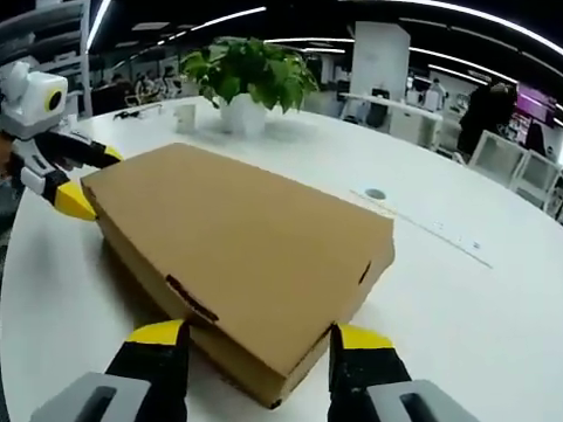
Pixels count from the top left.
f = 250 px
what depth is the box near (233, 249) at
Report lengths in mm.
137 millimeters.
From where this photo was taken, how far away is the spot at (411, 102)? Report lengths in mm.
4498 millimeters.
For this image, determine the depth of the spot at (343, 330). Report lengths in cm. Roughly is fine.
10 centimeters.
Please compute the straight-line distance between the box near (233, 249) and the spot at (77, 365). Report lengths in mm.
179 millimeters.
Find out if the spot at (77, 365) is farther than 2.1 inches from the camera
Yep.
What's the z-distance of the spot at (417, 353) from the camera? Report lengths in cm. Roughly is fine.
17 centimeters.
